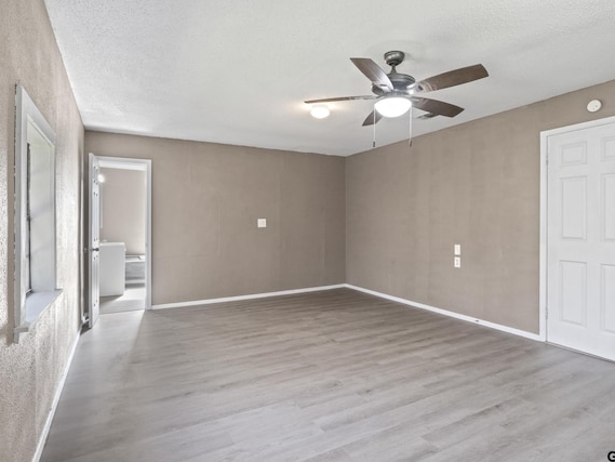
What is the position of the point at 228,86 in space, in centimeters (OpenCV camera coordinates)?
(-71, -131, 332)

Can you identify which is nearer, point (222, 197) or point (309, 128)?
point (309, 128)

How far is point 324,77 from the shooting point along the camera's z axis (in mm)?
3073

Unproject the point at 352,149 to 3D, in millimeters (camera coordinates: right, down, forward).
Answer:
(780, -1381, 6193)

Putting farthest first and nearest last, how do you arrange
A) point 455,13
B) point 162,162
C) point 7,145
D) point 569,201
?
1. point 162,162
2. point 569,201
3. point 455,13
4. point 7,145

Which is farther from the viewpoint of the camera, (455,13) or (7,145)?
(455,13)

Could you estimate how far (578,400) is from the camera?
8.15 feet

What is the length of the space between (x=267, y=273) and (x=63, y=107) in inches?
150

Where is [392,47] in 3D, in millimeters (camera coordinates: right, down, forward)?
(602, -1290, 2543)

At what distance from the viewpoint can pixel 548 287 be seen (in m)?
3.63

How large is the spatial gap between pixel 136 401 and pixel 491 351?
308 centimetres

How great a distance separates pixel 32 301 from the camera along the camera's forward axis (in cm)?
205

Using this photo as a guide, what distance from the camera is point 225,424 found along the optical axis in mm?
2267

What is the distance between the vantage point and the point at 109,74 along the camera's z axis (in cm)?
308

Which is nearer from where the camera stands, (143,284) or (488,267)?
(488,267)

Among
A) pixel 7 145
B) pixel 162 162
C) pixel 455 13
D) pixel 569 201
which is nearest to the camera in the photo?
pixel 7 145

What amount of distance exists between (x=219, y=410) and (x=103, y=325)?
2.77 metres

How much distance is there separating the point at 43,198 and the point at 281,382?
2.04 m

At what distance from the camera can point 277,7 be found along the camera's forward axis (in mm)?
2106

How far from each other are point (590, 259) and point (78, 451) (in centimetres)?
419

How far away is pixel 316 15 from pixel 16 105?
160cm

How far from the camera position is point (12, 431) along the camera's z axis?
149cm

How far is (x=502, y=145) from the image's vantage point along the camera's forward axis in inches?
160
